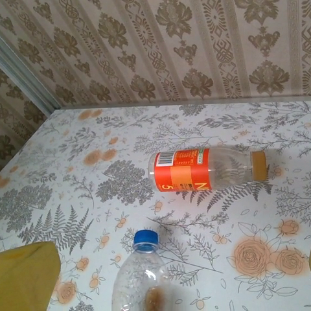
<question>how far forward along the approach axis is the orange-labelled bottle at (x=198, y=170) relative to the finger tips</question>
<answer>roughly 22.3 centimeters</answer>
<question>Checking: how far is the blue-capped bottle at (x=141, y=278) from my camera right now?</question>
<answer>roughly 28.7 centimeters</answer>
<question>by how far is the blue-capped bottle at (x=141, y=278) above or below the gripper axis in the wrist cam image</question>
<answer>down by 17.7 centimeters</answer>
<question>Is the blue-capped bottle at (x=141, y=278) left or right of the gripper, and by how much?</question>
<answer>left by 4.6 centimeters</answer>
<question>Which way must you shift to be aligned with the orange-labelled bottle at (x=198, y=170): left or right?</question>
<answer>right</answer>
